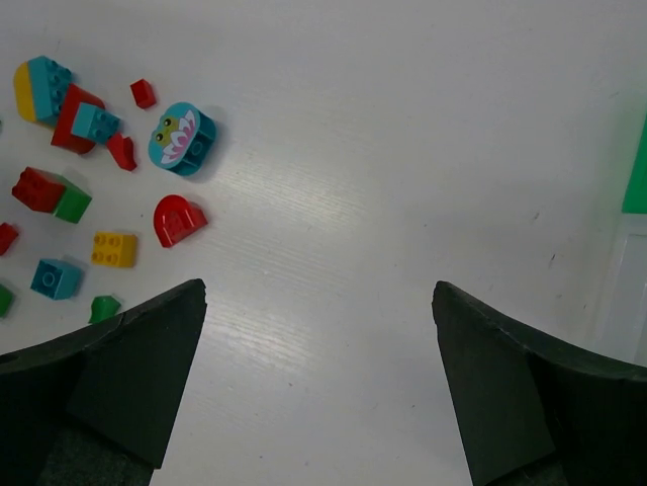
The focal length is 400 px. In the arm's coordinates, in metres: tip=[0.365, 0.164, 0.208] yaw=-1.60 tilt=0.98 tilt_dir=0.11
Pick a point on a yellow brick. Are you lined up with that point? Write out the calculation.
Yellow brick: pixel (115, 248)
Going straight down, the gripper lands at: (374, 283)
Error right in the picture ≈ -0.240 m
Error up in the picture ≈ 0.032 m
Picture right, in the arm's axes = (cos(yaw), sin(yaw)) = (cos(-1.60), sin(-1.60)) = (-0.029, -1.000)
Picture up, in the arm's axes = (-sin(yaw), cos(yaw)) = (1.000, -0.029)
Move = error right × picture right + error up × picture up = -0.240 × (-0.029, -1.000) + 0.032 × (1.000, -0.029) = (0.039, 0.239) m
Target = tip + move = (0.365, 0.164) + (0.039, 0.239) = (0.404, 0.403) m
Length of the move = √(0.039² + 0.239²) = 0.242 m
Lined up (within 0.02 m)? 0.242 ≥ 0.02, so no
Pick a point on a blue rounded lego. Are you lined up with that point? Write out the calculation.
Blue rounded lego: pixel (185, 134)
Going straight down, the gripper lands at: (374, 283)
Error right in the picture ≈ -0.162 m
Error up in the picture ≈ 0.131 m
Picture right, in the arm's axes = (cos(yaw), sin(yaw)) = (cos(-1.60), sin(-1.60)) = (-0.029, -1.000)
Picture up, in the arm's axes = (-sin(yaw), cos(yaw)) = (1.000, -0.029)
Move = error right × picture right + error up × picture up = -0.162 × (-0.029, -1.000) + 0.131 × (1.000, -0.029) = (0.136, 0.158) m
Target = tip + move = (0.365, 0.164) + (0.136, 0.158) = (0.501, 0.322) m
Length of the move = √(0.136² + 0.158²) = 0.208 m
Lined up (within 0.02 m)? 0.208 ≥ 0.02, so no
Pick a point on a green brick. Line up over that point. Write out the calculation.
Green brick: pixel (73, 205)
Going straight down, the gripper lands at: (374, 283)
Error right in the picture ≈ -0.298 m
Error up in the picture ≈ 0.077 m
Picture right, in the arm's axes = (cos(yaw), sin(yaw)) = (cos(-1.60), sin(-1.60)) = (-0.029, -1.000)
Picture up, in the arm's axes = (-sin(yaw), cos(yaw)) = (1.000, -0.029)
Move = error right × picture right + error up × picture up = -0.298 × (-0.029, -1.000) + 0.077 × (1.000, -0.029) = (0.086, 0.296) m
Target = tip + move = (0.365, 0.164) + (0.086, 0.296) = (0.451, 0.460) m
Length of the move = √(0.086² + 0.296²) = 0.308 m
Lined up before the move (within 0.02 m)? 0.308 ≥ 0.02, so no
